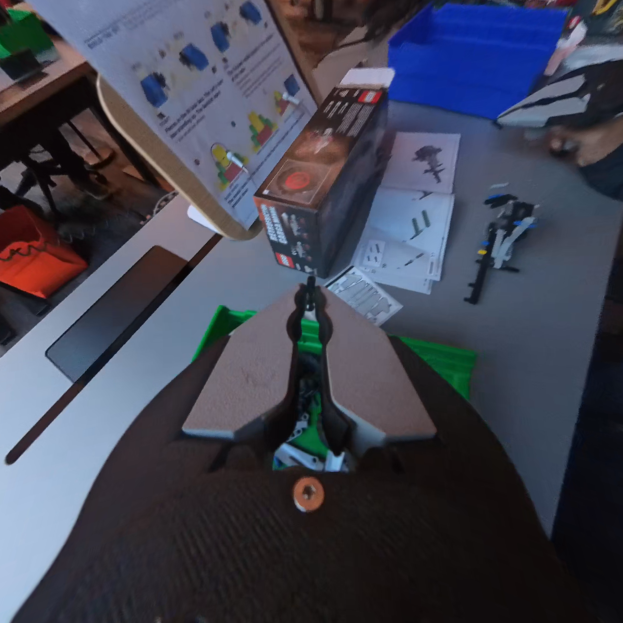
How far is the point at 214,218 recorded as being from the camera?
359 mm

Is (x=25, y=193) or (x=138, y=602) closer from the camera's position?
(x=138, y=602)

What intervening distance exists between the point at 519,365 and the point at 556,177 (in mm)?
371

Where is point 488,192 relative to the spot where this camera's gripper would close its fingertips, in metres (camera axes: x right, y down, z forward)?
(0.316, -0.196, 0.312)

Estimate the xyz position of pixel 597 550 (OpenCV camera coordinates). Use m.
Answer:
(0.281, 0.235, 0.257)

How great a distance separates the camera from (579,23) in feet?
1.94

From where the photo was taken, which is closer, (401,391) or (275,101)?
(401,391)

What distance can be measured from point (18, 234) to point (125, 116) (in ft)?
6.11

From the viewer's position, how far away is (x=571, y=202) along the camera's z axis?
1.425ft

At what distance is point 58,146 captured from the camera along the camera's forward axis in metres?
1.55

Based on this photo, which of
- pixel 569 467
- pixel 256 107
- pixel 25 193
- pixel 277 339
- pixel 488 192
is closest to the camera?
pixel 277 339

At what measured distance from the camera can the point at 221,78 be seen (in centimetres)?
34.7

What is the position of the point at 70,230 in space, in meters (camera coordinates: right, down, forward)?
(-1.559, -0.522, 1.692)

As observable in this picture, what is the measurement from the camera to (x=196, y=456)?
0.195 feet

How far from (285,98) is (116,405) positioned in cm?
53.4

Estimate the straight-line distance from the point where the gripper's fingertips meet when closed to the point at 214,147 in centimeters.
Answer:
31.2

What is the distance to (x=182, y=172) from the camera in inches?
12.76

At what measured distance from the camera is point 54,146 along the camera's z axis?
1.54 metres

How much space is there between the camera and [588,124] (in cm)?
36.8

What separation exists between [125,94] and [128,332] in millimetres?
322

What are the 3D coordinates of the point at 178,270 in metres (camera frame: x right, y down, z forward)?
(-0.239, -0.074, 0.472)

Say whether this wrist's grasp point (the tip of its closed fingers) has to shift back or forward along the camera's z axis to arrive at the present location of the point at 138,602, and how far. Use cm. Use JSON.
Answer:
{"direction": "back", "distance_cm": 11.4}

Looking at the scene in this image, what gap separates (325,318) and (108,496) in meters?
0.08

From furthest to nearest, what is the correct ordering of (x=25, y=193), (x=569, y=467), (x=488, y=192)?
(x=25, y=193) > (x=488, y=192) > (x=569, y=467)

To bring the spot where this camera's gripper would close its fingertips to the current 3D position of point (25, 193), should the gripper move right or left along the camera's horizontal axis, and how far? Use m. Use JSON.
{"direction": "left", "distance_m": 1.943}

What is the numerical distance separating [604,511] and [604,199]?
458 millimetres
